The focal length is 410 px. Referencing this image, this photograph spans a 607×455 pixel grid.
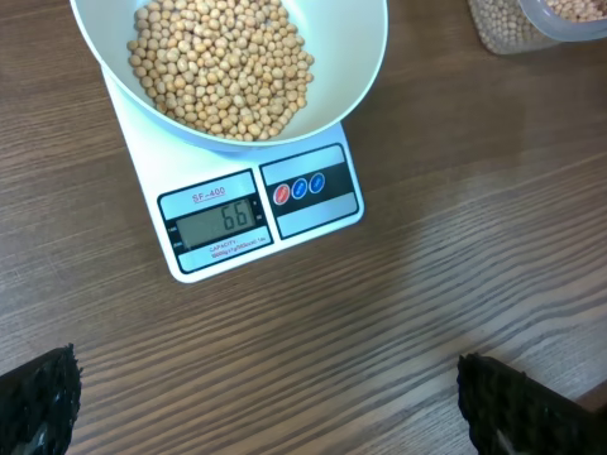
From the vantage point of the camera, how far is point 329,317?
317mm

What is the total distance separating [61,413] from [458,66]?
403 millimetres

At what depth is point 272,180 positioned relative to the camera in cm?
29.2

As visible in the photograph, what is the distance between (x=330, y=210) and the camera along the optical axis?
1.017 ft

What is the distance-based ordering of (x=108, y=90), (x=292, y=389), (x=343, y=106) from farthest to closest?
1. (x=292, y=389)
2. (x=108, y=90)
3. (x=343, y=106)

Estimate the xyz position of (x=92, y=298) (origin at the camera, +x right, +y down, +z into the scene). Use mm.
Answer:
(-139, 47, 262)

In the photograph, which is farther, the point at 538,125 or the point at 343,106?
the point at 538,125

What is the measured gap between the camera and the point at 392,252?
1.119 ft

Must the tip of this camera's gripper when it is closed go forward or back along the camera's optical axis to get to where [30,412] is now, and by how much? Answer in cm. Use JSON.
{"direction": "back", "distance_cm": 2.0}

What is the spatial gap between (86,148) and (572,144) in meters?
0.442

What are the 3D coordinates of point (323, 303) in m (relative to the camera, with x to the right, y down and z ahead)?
(0.015, 0.059, 0.316)

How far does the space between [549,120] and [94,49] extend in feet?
1.346

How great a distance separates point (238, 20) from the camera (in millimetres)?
268

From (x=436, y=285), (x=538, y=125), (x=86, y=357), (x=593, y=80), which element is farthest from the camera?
(x=593, y=80)

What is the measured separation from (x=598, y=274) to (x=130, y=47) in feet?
1.502

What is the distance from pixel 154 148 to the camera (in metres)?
0.263

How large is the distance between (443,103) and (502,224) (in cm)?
12.2

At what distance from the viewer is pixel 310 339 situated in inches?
12.21

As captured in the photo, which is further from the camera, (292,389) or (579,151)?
(579,151)

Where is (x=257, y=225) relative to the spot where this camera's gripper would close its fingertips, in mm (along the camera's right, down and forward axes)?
(-26, -35, 194)

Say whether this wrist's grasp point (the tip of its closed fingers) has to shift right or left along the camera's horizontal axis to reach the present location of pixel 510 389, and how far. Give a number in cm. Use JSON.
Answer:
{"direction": "right", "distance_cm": 4.8}

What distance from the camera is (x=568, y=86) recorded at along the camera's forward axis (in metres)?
0.429

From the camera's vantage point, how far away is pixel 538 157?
0.405 meters

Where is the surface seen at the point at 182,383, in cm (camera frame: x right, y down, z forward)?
(-8.3, 10.7, 27.6)

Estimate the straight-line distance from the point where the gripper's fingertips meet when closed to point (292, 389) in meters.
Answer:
0.224

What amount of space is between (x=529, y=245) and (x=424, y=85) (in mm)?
177
